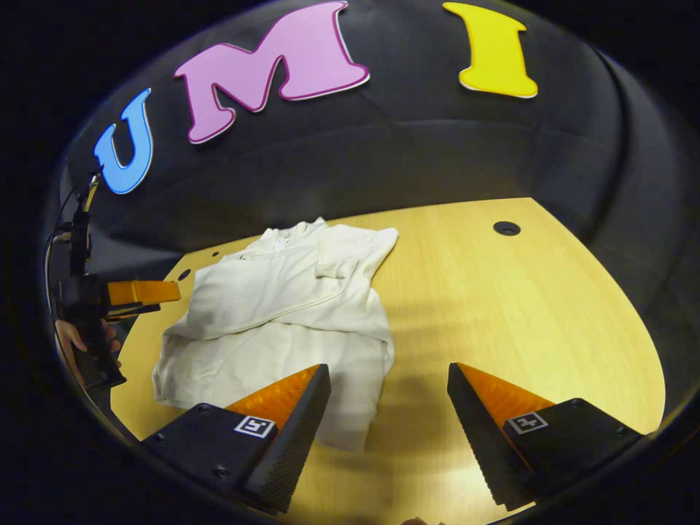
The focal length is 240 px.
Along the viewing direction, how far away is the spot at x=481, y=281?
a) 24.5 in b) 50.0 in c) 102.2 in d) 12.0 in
d)
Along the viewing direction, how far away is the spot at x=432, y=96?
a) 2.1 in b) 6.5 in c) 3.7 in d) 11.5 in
d)
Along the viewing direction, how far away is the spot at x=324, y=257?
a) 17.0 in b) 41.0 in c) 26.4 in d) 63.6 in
a)
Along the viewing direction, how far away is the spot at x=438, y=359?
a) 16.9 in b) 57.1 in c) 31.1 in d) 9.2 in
d)
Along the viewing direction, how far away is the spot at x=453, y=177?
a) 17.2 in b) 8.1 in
a)
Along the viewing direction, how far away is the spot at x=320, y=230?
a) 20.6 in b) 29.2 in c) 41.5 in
a)
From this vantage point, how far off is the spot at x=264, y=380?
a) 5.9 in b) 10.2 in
b)
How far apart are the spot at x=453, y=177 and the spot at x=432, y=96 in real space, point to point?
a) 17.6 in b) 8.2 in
b)
